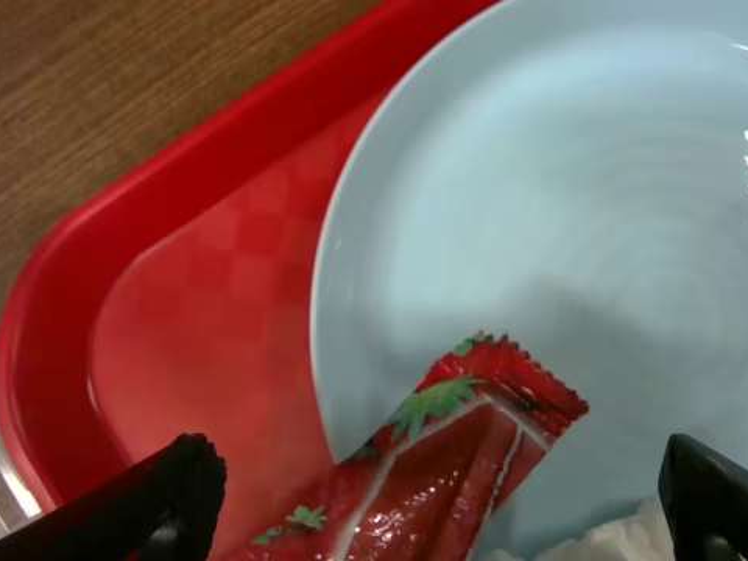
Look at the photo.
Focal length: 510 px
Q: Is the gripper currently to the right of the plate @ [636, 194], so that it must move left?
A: nope
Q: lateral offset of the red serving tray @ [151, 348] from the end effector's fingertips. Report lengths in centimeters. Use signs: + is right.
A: -8.0
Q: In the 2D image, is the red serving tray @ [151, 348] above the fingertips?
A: yep
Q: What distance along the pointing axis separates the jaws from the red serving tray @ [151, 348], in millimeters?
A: 46
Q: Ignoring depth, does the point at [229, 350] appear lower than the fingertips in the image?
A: nope
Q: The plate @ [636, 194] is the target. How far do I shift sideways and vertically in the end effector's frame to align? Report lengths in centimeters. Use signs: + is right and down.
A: 5.6, -3.1
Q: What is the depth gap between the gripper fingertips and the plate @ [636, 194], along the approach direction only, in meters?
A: 0.070
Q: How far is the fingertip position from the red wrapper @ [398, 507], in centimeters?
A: 1.1
